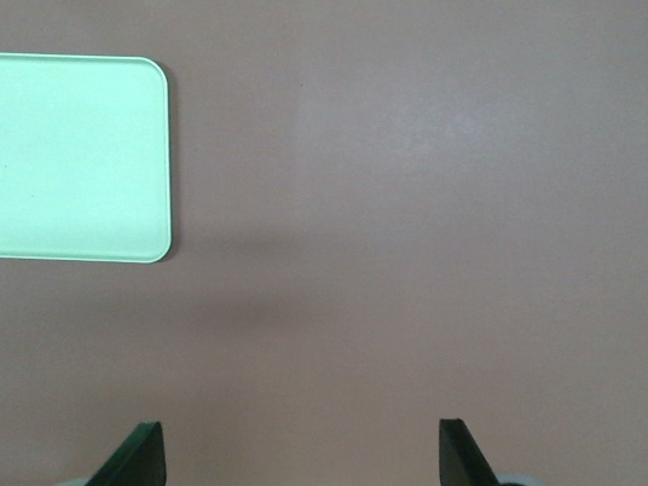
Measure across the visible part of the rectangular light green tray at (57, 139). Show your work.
Physical size ≈ 26.5 cm
Edge pixels: (56, 56), (56, 258)
Size in the image = 258 - 56 = 202 px
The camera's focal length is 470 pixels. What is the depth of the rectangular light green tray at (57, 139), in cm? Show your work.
Distance from the camera = focal length · physical size / size in the image = 470 · 26.5 / 202 = 61.7 cm
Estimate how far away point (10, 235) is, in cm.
63.7
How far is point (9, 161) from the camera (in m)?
0.619
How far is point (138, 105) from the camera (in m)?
0.605
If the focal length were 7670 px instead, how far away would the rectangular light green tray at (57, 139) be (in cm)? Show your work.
Distance from the camera = focal length · physical size / size in the image = 7670 · 26.5 / 202 = 1006.2 cm
